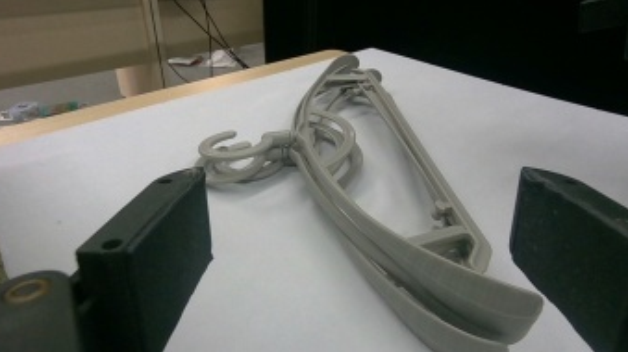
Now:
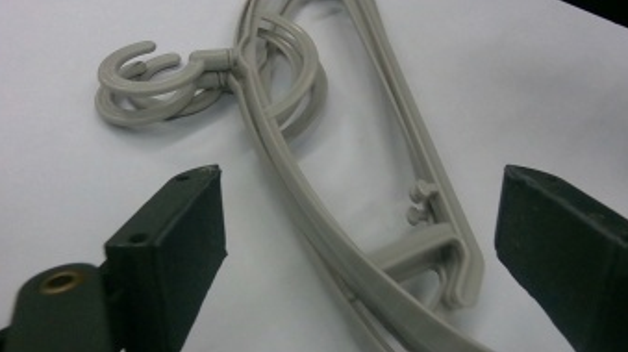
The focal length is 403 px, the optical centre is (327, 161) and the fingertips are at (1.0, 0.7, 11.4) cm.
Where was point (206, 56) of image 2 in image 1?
[274, 135]
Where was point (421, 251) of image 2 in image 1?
[441, 241]
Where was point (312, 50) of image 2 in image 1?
[350, 129]
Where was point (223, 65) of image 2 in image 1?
[285, 142]
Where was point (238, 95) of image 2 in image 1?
[297, 160]
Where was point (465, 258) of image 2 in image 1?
[475, 244]
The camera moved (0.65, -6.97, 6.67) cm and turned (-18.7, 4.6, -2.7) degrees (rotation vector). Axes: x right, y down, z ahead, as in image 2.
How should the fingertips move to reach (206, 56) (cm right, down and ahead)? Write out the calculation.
Same point in image 1: (274, 135)
Lens distortion: small
Corrected for the turn = (274, 135) rotated by (18.7, -4.6, 2.7) degrees = (239, -10)
Shift in y = -10 - 56 = -66 px
Pixels from centre = -10 - 161 = -171 px
Depth = (focal length * move down - pixels from centre * move ahead) / shift = (403 * (-6.97) - (-171) * 6.67) / (-66) = (-2808.91 - (-1140.57)) / (-66) = -1668.34 / (-66) = 25.3 cm
Right of the camera = (x - centre x) * depth / focal length = (206 - 327) * 25.3 / 403 = -7.6 cm
Down from the camera = (y - centre y) * depth / focal length = (56 - 161) * 25.3 / 403 = -6.6 cm
Offset = (right, down, depth) - fingertips = (-7.6, -6.6, 25.3) - (1.0, 0.7, 11.4) = (-8.6, -7.3, 13.9) cm
Between the fingers? no
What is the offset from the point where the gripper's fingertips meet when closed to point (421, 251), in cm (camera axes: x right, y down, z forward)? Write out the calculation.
Same point in image 1: (441, 241)
Lens distortion: small
Corrected for the turn = (441, 241) rotated by (18.7, -4.6, 2.7) degrees = (405, 112)
Shift in y = 112 - 251 = -139 px
Pixels from centre = 112 - 161 = -49 px
Depth = (focal length * move down - pixels from centre * move ahead) / shift = (403 * (-6.97) - (-49) * 6.67) / (-139) = (-2808.91 - (-326.83)) / (-139) = -2482.08 / (-139) = 17.9 cm
Right of the camera = (x - centre x) * depth / focal length = (421 - 327) * 17.9 / 403 = 4.2 cm
Down from the camera = (y - centre y) * depth / focal length = (251 - 161) * 17.9 / 403 = 4.0 cm
Offset = (right, down, depth) - fingertips = (4.2, 4.0, 17.9) - (1.0, 0.7, 11.4) = (3.2, 3.3, 6.5) cm
Between the fingers? no
